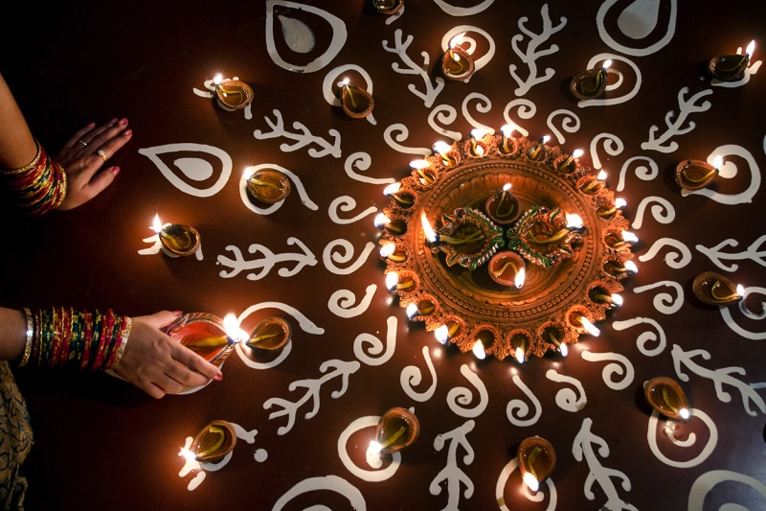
### Edge to edge, how wide is the stack of bangles near (75,338)? Roughly is fine. Answer in a sentence.
That'd be about 6 cm.

### Grasp planning: width of the ornate carved rim? Roughly is fine. Tell me briefly.
About 28 cm, judging by the image.

### Please estimate the real-world length of the lit oil lamp near (206,335), taking its longest visible dimension. Roughly is fine. Answer in a sentence.
It measures roughly 9 cm.

### What's the span of the gold bangle near (28,338) along its longest direction? Roughly is fine. Tell me briefly.
around 6 cm

### What is the depth value of the ornate carved rim? Roughly is fine. Tell me briefly.
73 cm, roughly.

### Sanity check: how long is the stack of bangles near (75,338) really? Roughly is fine. Tell me briefly.
11 cm end to end.

